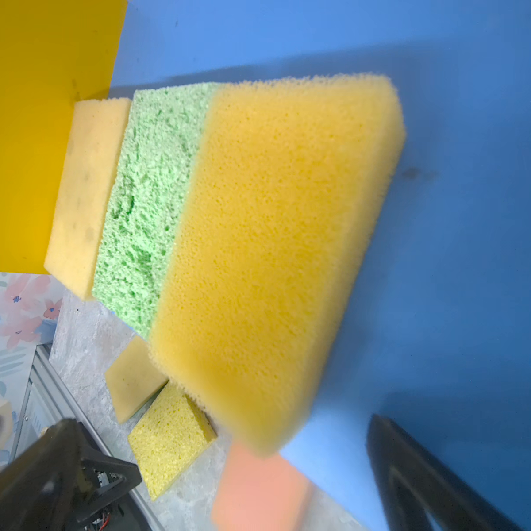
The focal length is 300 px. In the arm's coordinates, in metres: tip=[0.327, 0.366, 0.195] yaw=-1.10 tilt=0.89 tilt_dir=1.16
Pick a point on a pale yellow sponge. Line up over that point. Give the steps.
Pale yellow sponge: pixel (100, 118)
Spot straight below the gripper: (234, 428)
Error right in the picture ≈ -0.100 m
Error up in the picture ≈ 0.152 m
Picture right, in the arm's axes = (cos(yaw), sin(yaw)) = (cos(-1.10), sin(-1.10)) = (0.454, -0.891)
Picture up, in the arm's axes = (-sin(yaw), cos(yaw)) = (0.891, 0.454)
Move = error right × picture right + error up × picture up = -0.100 × (0.454, -0.891) + 0.152 × (0.891, 0.454) = (0.090, 0.158) m
Target = tip + move = (0.327, 0.366) + (0.090, 0.158) = (0.417, 0.524) m
Distance to move = √(0.090² + 0.158²) = 0.182 m
Already lined up (within 0.02 m)? 0.182 ≥ 0.02, so no
